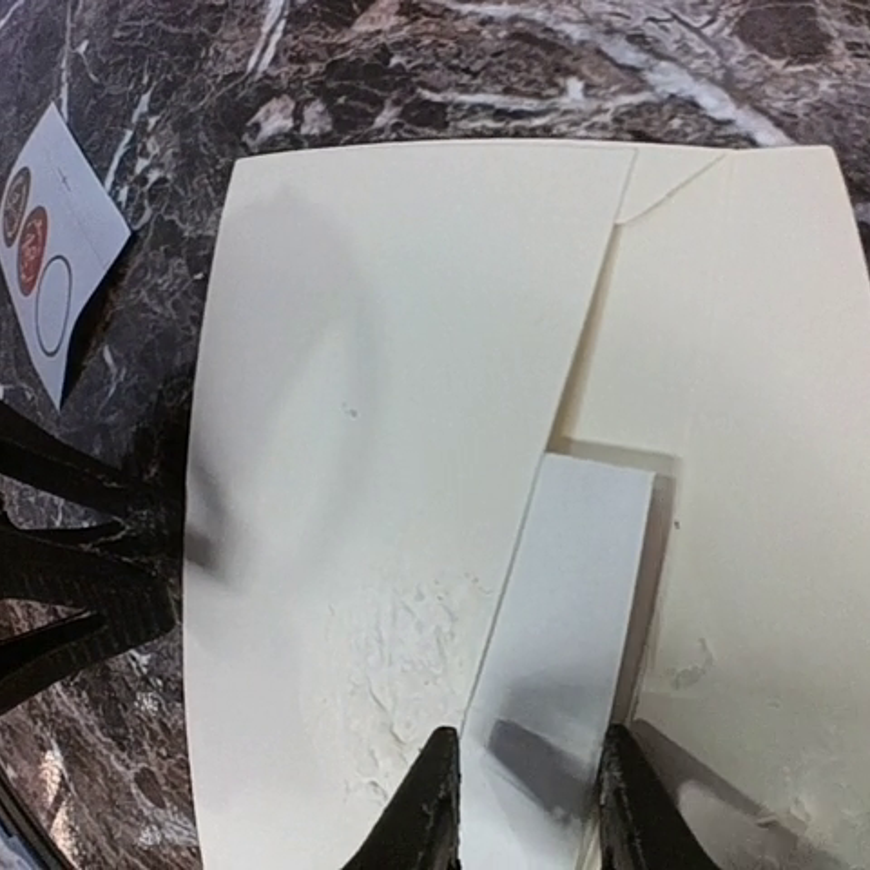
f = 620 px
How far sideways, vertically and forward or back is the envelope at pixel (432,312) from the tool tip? 1.7 cm left, 6.1 cm up and 4.4 cm forward from the fingertips.
